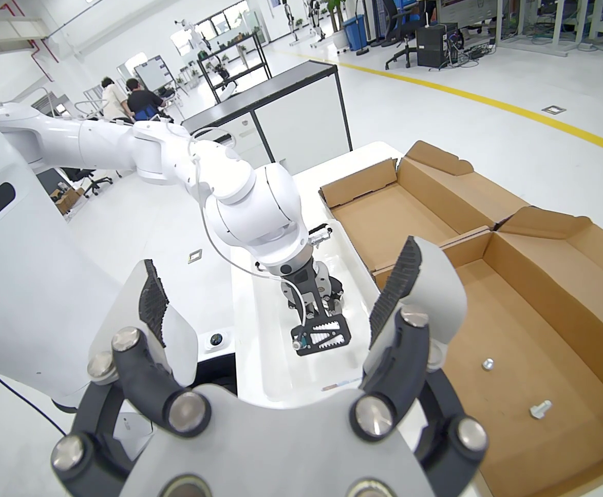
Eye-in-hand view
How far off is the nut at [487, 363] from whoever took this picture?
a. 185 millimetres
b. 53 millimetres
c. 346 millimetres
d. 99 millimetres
c

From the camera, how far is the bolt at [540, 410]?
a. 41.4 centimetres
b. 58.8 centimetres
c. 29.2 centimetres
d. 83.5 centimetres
c

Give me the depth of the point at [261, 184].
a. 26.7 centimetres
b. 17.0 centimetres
a

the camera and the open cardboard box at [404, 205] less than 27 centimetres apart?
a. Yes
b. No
b

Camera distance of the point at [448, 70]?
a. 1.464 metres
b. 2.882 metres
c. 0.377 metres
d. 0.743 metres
b

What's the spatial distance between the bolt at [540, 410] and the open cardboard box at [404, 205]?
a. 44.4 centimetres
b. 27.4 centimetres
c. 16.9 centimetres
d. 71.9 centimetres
a

